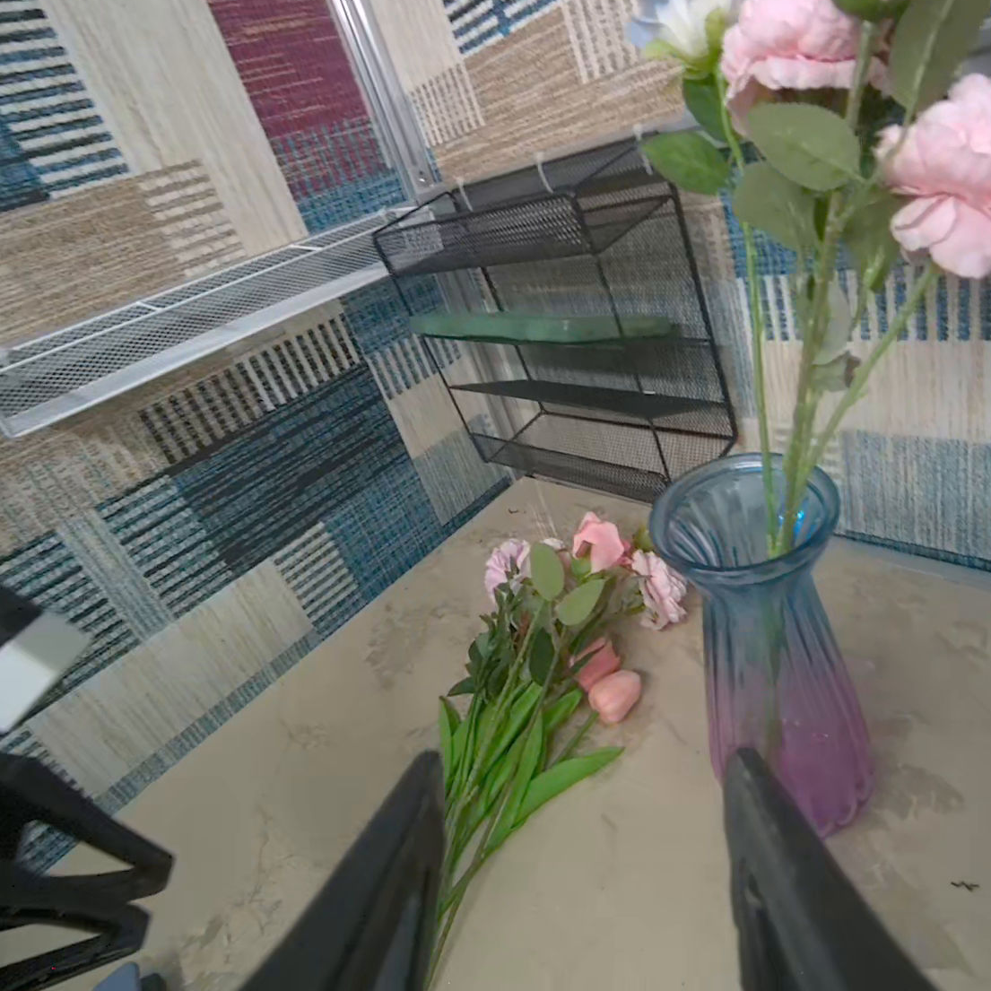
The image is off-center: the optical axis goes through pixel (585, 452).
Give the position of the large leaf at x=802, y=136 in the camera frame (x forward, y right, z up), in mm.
(246, 88, 118)

